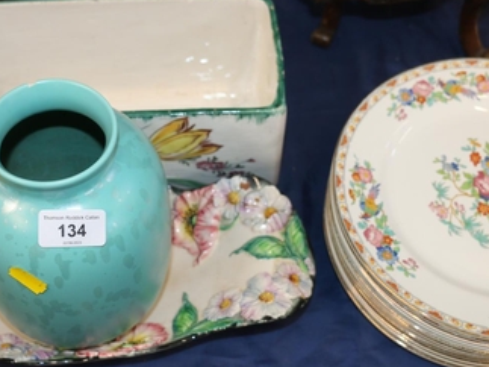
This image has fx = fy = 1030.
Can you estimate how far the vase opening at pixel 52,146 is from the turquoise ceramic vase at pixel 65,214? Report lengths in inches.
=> approx 3.7 inches
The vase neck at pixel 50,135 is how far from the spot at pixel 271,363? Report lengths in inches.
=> Estimated: 11.1 inches.
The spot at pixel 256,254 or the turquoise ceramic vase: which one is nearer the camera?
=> The turquoise ceramic vase sits closer.
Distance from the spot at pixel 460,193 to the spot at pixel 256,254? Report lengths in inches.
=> Looks like 7.8 inches.
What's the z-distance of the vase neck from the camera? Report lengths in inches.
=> Approximately 32.1 inches.
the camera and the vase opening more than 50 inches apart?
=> no
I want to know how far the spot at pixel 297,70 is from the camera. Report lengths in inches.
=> 43.8 inches, roughly.
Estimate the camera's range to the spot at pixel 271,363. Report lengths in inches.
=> Maybe 35.8 inches.
